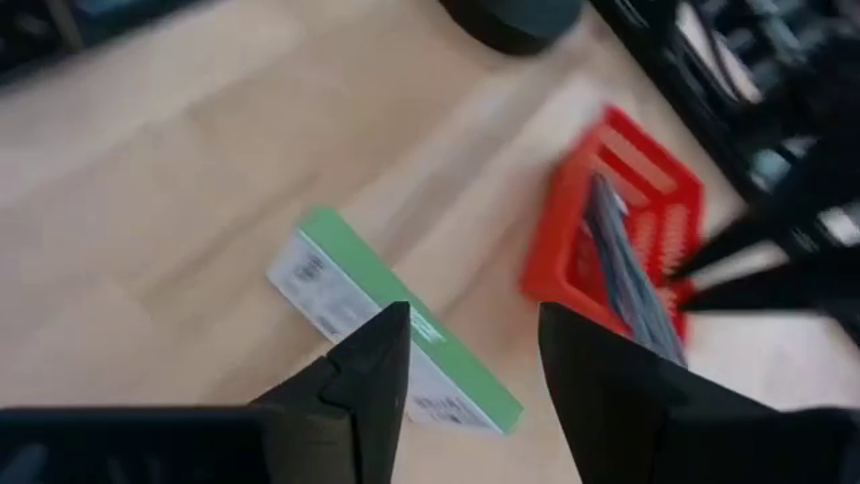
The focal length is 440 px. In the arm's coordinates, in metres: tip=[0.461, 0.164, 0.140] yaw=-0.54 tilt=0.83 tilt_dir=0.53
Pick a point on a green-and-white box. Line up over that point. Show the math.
Green-and-white box: pixel (352, 293)
Where the gripper would land: (324, 362)
Gap right in the picture ≈ -0.010 m, ignoring height (the point only appears right of the landing spot because of the viewpoint)
Gap up in the picture ≈ 0.020 m
Picture right, in the arm's axes = (cos(yaw), sin(yaw)) = (cos(-0.54), sin(-0.54)) = (0.858, -0.514)
Picture up, in the arm's axes = (-sin(yaw), cos(yaw)) = (0.514, 0.858)
Move = gap right * picture right + gap up * picture up = -0.010 * (0.858, -0.514) + 0.020 * (0.514, 0.858) = (0.002, 0.022) m
Target = tip + move = (0.461, 0.164) + (0.002, 0.022) = (0.463, 0.186) m
Distance to move = sqrt(0.002^2 + 0.022^2) = 0.022 m
Lined up before the move (within 0.02 m)? 0.022 >= 0.02, so no
